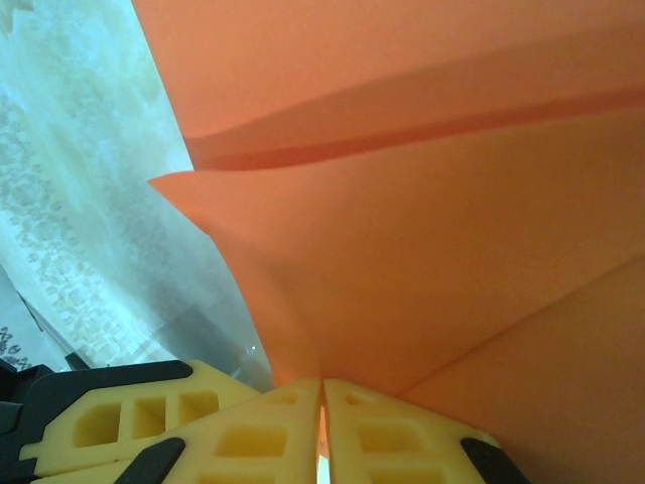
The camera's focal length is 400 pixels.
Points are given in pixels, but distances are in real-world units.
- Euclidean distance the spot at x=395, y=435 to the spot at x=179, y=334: 4.1 inches.
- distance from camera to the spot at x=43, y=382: 4.1 inches.
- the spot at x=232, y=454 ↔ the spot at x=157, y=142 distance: 2.7 inches.
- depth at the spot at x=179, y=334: 5.9 inches.
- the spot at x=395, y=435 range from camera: 2.8 inches.
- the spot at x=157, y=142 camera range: 3.7 inches.
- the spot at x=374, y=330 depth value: 2.9 inches.
